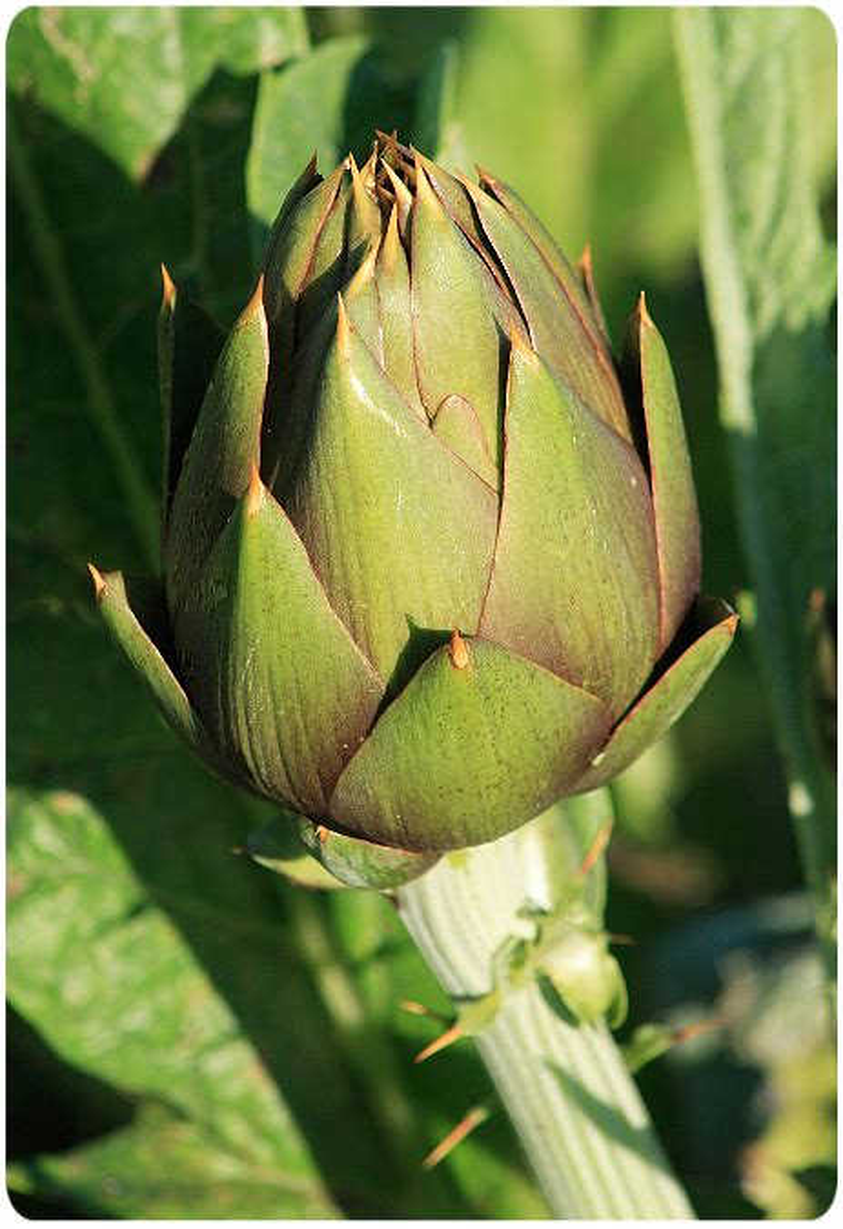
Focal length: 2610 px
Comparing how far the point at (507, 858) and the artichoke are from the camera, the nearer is the artichoke.
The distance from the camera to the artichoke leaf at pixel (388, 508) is 35.2cm.
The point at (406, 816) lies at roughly 36.4cm from the camera.
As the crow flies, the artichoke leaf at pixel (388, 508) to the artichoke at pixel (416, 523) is 0.4cm.
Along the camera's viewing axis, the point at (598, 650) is 36.4cm out.
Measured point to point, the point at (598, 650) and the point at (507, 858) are 5.5cm apart.
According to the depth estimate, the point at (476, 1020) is 40.3cm from the camera.
